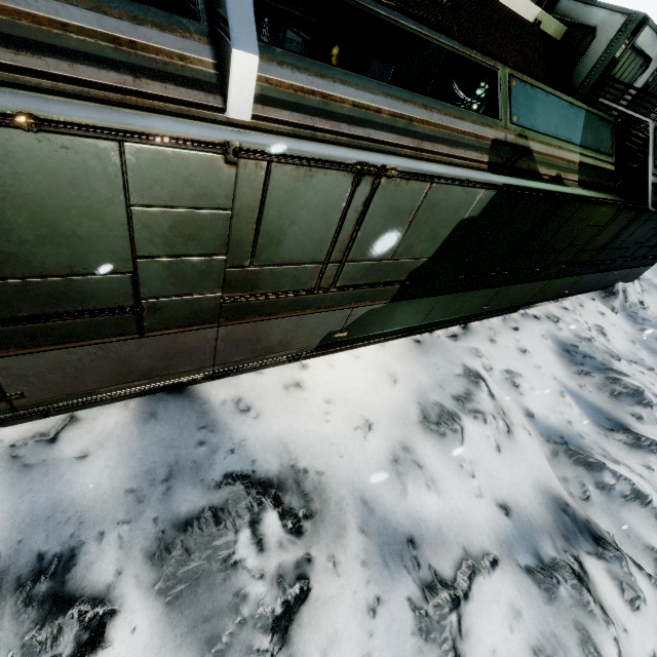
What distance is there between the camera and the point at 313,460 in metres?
3.93

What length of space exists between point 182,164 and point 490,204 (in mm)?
3573

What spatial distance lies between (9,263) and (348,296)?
3.09 meters

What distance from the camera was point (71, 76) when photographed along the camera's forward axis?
187 centimetres

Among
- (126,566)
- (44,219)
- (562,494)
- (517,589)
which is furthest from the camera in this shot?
(562,494)

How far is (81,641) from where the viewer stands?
7.36 feet

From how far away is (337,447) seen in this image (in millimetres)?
4160

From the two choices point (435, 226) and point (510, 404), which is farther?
point (510, 404)

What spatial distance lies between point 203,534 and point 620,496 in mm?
6261

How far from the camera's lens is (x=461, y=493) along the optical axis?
429 centimetres

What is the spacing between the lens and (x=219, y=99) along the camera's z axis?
230 centimetres

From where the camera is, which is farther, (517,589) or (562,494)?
(562,494)

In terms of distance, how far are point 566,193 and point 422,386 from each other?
351 cm

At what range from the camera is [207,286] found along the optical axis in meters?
3.02

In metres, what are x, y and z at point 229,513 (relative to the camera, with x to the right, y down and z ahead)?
(-0.90, 1.68, 2.98)

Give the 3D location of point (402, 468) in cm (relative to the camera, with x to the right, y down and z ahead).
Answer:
(95, 180, 421)

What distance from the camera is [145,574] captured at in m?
2.69

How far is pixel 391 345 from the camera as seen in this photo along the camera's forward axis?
575 centimetres

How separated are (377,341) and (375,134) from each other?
324 centimetres

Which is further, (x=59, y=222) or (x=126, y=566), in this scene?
(x=126, y=566)

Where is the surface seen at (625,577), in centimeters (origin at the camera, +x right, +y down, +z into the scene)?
(381, 319, 421)

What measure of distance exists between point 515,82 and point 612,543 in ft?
21.4

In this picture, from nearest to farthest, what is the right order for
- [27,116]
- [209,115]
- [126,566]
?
[27,116], [209,115], [126,566]
